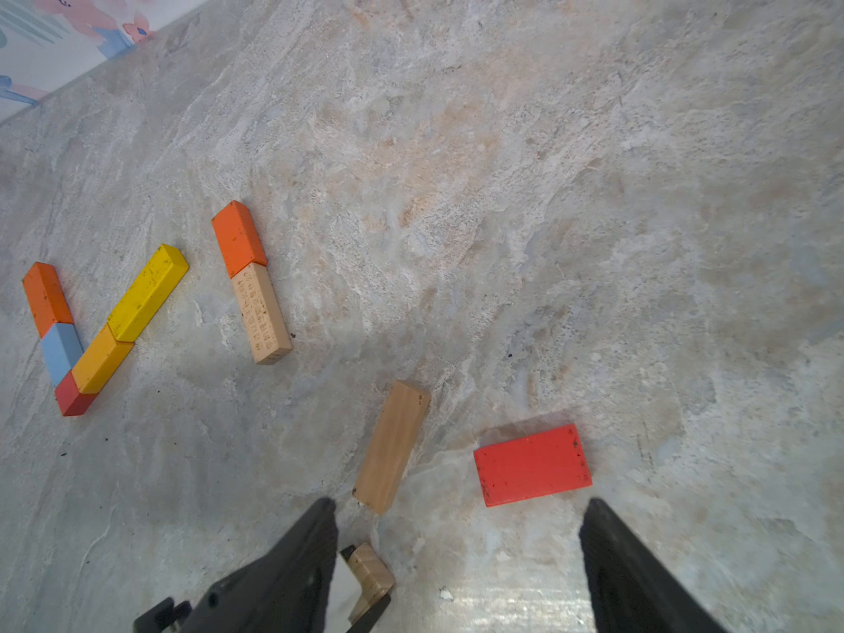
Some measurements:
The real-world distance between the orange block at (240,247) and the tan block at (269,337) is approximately 81 millimetres.
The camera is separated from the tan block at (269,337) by 272 millimetres.
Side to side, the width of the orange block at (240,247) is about 34 millimetres.
